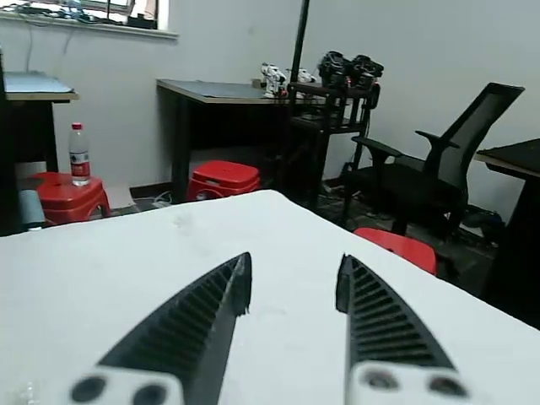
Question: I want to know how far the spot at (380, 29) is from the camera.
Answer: 2.19 metres.

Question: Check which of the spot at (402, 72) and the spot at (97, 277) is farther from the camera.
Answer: The spot at (402, 72).

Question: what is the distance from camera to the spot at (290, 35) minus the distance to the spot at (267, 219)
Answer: 2.07 metres.

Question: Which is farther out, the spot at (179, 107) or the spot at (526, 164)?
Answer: The spot at (179, 107).

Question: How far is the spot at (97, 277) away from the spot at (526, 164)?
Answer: 1.10 metres.

